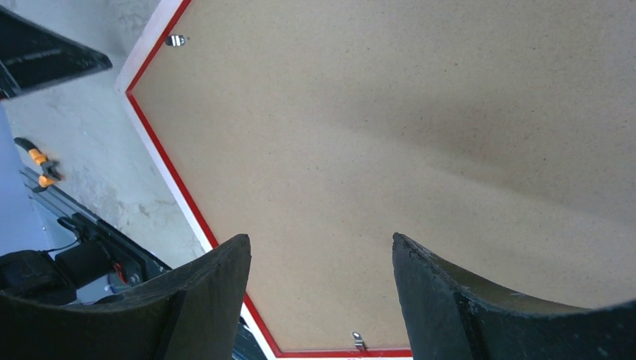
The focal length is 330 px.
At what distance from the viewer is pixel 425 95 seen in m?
0.19

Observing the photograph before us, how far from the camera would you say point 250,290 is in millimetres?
349

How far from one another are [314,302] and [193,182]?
0.17m

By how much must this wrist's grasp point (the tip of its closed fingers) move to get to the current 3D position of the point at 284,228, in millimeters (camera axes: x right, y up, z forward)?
(-33, -12, 138)

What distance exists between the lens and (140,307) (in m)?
0.06

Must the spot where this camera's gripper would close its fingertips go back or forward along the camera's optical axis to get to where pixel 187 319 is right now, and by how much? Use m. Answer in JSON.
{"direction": "back", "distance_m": 0.069}

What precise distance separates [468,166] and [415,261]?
3.97 inches

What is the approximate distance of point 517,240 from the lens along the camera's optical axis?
186 millimetres

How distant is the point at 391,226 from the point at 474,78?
0.11 metres

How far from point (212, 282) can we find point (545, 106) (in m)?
0.17

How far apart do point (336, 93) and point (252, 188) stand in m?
0.12

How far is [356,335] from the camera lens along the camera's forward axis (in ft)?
0.94

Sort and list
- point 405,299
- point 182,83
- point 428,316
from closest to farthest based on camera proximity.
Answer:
point 428,316 → point 405,299 → point 182,83

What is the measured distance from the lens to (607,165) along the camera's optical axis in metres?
0.15

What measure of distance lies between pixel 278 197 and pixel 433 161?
13.4 centimetres

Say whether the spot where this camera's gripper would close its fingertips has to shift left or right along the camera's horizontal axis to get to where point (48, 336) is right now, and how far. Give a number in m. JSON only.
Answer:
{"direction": "left", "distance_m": 0.035}

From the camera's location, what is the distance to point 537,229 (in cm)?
17.9

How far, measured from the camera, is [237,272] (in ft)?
0.40

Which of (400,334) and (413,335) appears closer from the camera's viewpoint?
(413,335)

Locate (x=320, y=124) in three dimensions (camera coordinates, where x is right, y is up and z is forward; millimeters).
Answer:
(-3, 43, 230)

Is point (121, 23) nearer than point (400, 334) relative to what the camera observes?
No

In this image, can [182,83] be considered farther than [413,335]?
Yes

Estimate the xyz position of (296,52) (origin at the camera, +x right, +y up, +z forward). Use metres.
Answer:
(-0.019, 0.089, 0.219)

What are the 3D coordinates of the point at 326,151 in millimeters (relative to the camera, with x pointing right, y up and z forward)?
(2, 24, 235)

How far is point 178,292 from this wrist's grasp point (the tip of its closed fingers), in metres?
0.08

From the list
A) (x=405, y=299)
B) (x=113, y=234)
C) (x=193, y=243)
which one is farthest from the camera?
(x=113, y=234)

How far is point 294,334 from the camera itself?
334 millimetres
